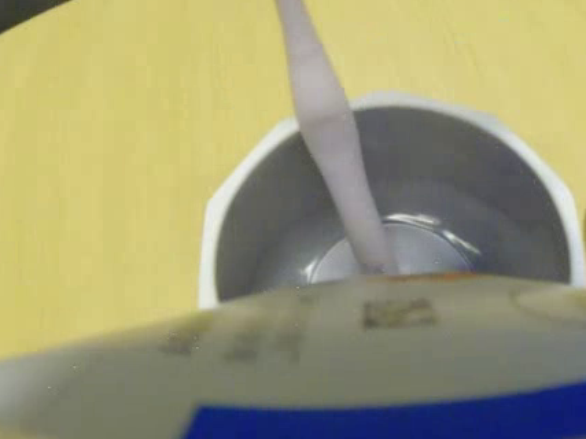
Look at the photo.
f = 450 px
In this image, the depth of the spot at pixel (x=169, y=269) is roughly 24.3cm.
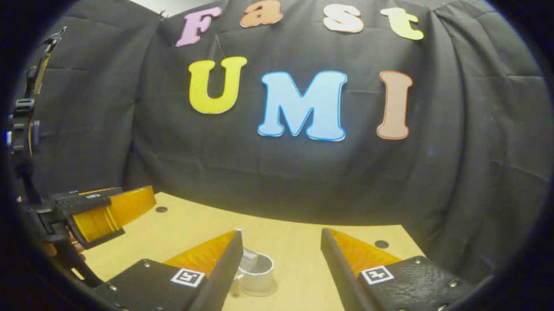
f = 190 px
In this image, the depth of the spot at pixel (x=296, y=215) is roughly 74.1cm.
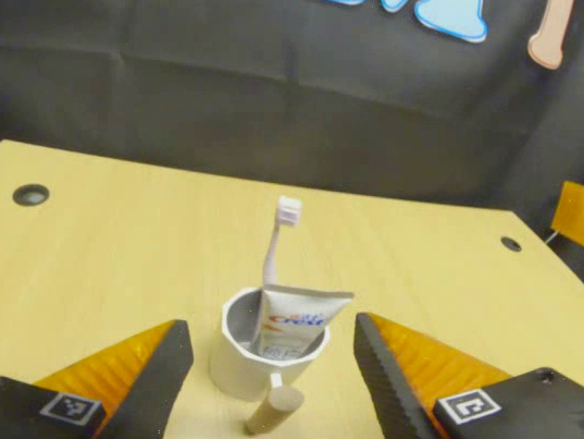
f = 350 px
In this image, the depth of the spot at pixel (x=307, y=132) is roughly 66.2cm.
